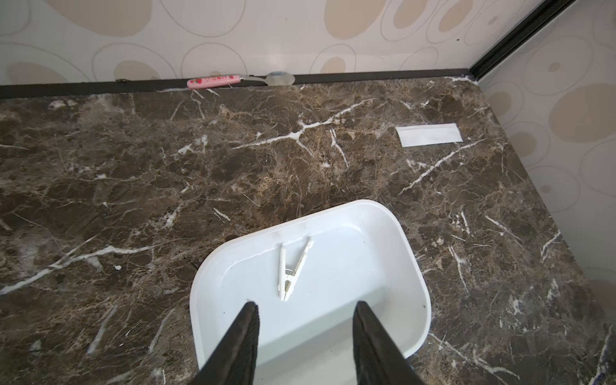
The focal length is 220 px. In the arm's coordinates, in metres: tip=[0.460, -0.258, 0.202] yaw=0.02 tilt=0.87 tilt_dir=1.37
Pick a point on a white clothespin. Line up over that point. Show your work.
White clothespin: pixel (287, 281)
Where the gripper would land: (266, 294)
Offset right in the image: about 0.024 m
Offset up in the image: about 0.014 m
Image right, in the arm's axes = (cos(yaw), sin(yaw)) = (cos(0.02), sin(0.02)) = (1.000, 0.020)
Image up, in the arm's axes = (-sin(yaw), cos(yaw)) = (-0.020, 1.000)
Move = offset right * image right + offset up * image up = 0.024 * (1.000, 0.020) + 0.014 * (-0.020, 1.000) = (0.024, 0.014) m
New position = tip + move = (0.460, -0.258) + (0.024, 0.014) = (0.484, -0.244) m
Length of the move = sqrt(0.024^2 + 0.014^2) = 0.028 m
Already lined up (within 0.02 m)? 0.028 >= 0.02, so no
